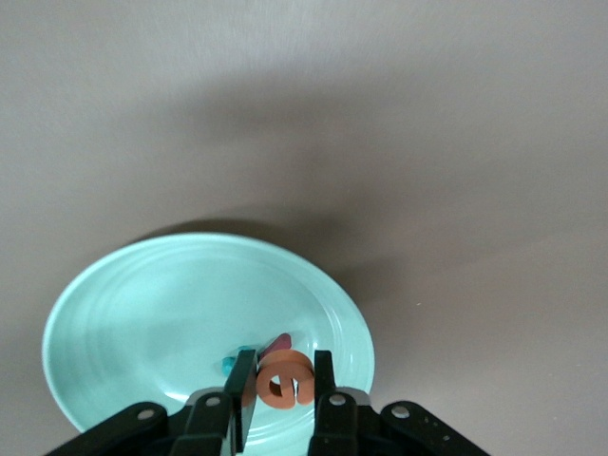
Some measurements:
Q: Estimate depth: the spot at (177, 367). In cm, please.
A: Roughly 24.6 centimetres.
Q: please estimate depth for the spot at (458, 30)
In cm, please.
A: 18.1 centimetres.
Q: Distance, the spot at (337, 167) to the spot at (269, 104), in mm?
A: It comes to 49 millimetres.
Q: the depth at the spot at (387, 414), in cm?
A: Close to 10.8 centimetres.
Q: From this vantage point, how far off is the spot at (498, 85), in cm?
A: It's about 19.3 centimetres away.
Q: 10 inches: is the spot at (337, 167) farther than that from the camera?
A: nope
